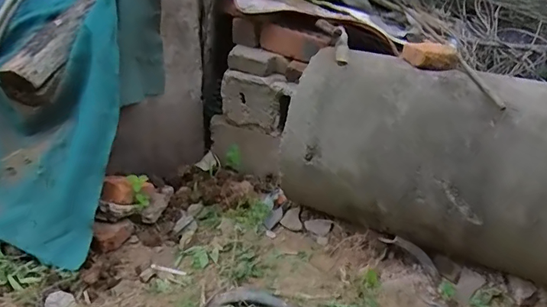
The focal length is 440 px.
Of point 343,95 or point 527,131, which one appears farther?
point 343,95

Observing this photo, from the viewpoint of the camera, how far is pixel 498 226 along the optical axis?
3.386 feet

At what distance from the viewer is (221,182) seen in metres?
1.62

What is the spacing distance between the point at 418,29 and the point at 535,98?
1.922 ft

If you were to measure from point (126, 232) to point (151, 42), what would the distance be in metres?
0.58

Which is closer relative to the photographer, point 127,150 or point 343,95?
point 343,95

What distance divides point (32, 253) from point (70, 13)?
2.205ft

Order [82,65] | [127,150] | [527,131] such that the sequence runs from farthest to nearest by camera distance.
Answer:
[127,150], [82,65], [527,131]

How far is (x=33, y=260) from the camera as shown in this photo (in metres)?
1.17

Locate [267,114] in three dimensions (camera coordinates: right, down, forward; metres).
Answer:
(-0.020, -0.131, 1.502)

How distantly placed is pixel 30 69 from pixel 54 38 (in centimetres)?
12.1

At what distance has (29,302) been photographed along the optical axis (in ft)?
3.47

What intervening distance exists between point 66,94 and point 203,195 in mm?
508

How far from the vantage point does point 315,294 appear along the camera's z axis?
1170 mm

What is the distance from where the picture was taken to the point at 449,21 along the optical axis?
1709mm

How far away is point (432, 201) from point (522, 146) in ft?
0.76

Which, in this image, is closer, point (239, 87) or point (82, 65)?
point (82, 65)

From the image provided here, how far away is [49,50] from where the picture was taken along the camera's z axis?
1.18m

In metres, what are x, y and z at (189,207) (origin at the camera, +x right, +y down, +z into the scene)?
(-0.268, 0.172, 1.412)

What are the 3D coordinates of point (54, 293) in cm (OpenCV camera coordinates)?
(-53.7, 34.4, 108.2)

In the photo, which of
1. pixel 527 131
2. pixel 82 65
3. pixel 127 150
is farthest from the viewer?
pixel 127 150

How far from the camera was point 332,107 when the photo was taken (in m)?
1.15

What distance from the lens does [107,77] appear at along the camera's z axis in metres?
1.23
